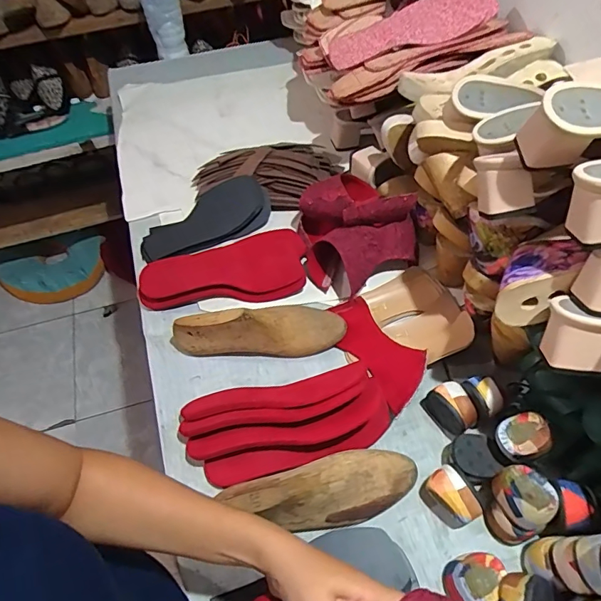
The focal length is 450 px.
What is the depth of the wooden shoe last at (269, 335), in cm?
62.7
